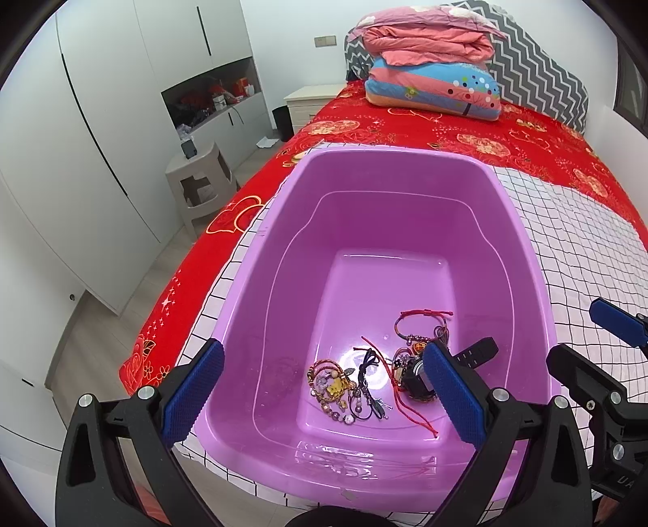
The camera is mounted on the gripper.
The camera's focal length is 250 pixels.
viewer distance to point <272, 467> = 10.8 cm
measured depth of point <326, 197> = 34.8 cm
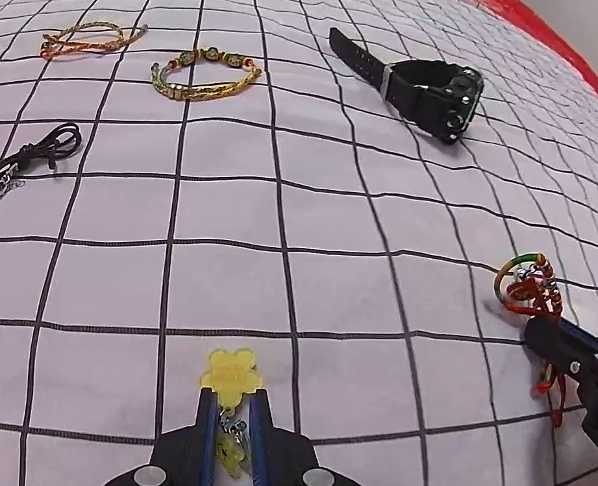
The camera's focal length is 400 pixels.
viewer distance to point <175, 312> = 13.7 cm
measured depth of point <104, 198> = 15.9 cm
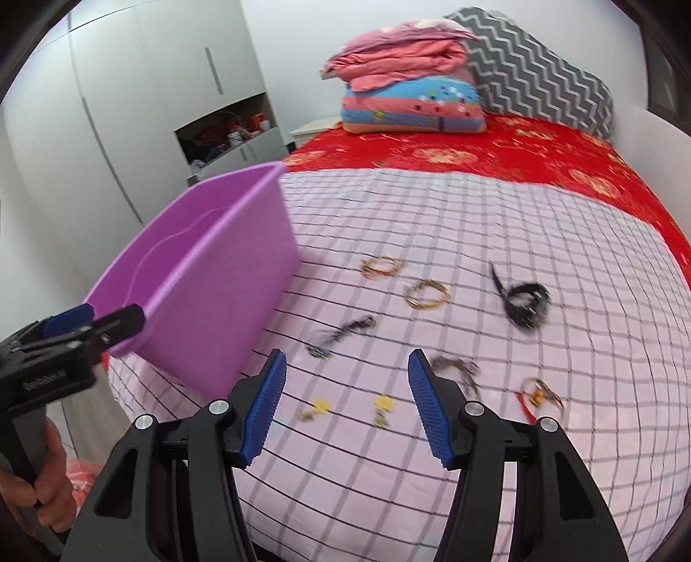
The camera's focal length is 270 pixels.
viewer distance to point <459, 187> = 59.2 cm
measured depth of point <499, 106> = 111.4 cm
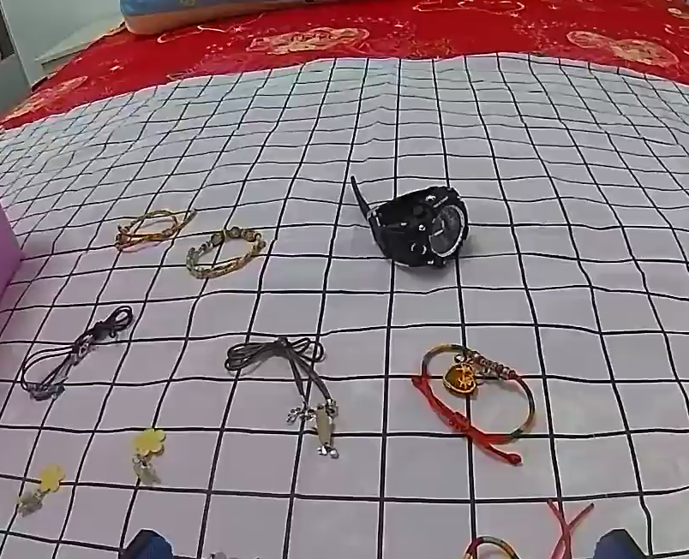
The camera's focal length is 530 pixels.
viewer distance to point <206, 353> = 34.4 cm
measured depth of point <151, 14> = 109.2 cm
